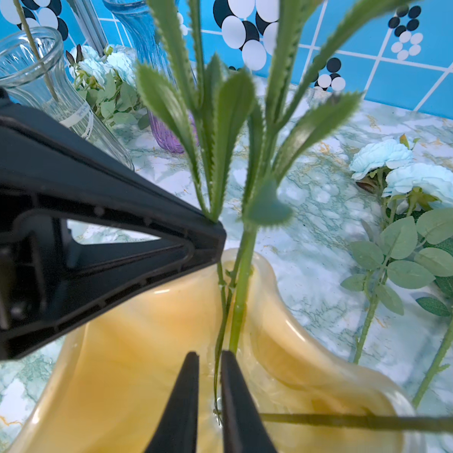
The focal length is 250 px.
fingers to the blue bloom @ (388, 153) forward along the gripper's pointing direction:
28.8cm
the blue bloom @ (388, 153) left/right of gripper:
right
